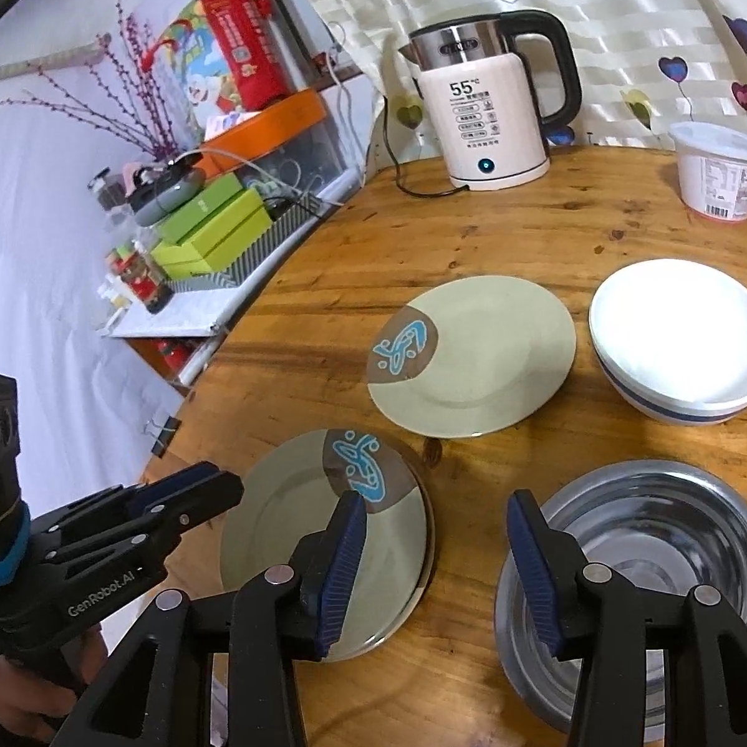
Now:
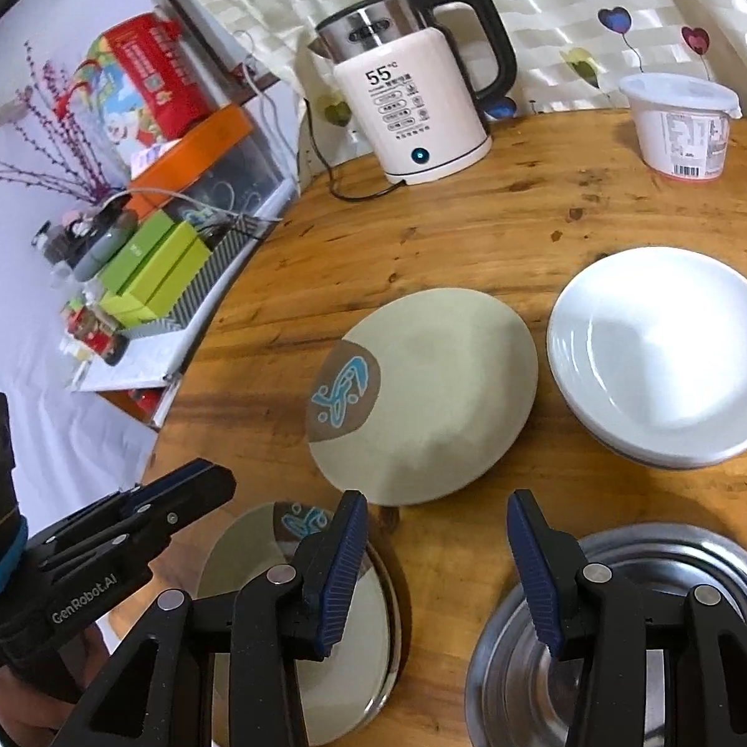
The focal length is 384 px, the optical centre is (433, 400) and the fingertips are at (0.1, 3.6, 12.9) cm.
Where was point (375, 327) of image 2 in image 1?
[436, 299]
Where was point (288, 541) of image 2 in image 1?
[336, 467]
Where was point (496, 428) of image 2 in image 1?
[534, 388]
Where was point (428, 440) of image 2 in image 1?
[474, 392]
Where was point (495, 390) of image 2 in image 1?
[536, 359]
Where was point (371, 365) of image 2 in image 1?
[430, 328]
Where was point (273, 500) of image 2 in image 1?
[326, 428]
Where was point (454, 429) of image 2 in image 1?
[498, 386]
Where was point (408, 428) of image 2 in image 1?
[458, 380]
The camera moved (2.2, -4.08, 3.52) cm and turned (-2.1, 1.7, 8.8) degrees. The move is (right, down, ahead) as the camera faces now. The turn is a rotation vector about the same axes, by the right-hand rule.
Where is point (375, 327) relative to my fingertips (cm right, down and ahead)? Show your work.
In image 1: (436, 299)
Lens distortion: small
With the camera's turn undone = (436, 299) rotated by (2.1, -1.7, -8.8) degrees = (408, 285)
Parallax in y = 285 − 327 = -42 px
Pixels from centre = 285 − 400 = -115 px
Depth = (focal length × move down − pixels from centre × move ahead) / parallax = (384 × (-4.08) − (-115) × 3.52) / (-42) = (-1566.72 − (-404.8)) / (-42) = -1161.92 / (-42) = 27.7 cm
Right of the camera ≈ -4.3 cm
Down from the camera ≈ -5.4 cm
From the fingertips = (right, down, depth) − fingertips = (-4.3, -5.4, 27.7) − (0.1, 3.6, 12.9) = (-4.4, -9.0, 14.8) cm
If I closed now, would that point be between the fingertips? no
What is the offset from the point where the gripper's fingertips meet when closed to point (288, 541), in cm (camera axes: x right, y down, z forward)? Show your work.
In image 1: (336, 467)
Lens distortion: too large to triangulate
Depth by eye ≈ 20.6 cm
Right of the camera ≈ -8.6 cm
Down from the camera ≈ 8.4 cm
From the fingertips = (right, down, depth) − fingertips = (-8.6, 8.4, 20.6) − (0.1, 3.6, 12.9) = (-8.7, 4.8, 7.7) cm
If I closed now, would that point be between the fingertips? no
